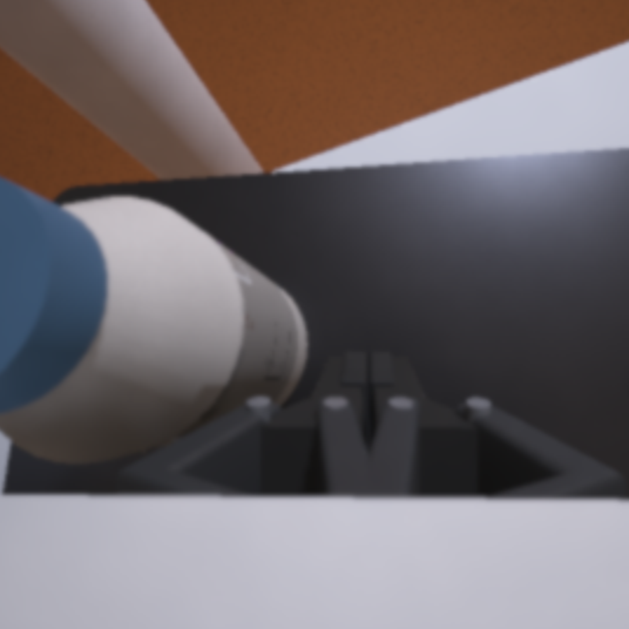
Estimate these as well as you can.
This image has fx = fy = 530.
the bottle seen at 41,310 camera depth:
7 centimetres.
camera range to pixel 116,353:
8 centimetres.
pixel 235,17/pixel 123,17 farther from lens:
Pixel 235,17.
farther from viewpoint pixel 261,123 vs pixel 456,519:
Pixel 261,123.
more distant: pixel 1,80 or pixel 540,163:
Pixel 1,80.
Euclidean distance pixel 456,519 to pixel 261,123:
110 centimetres.
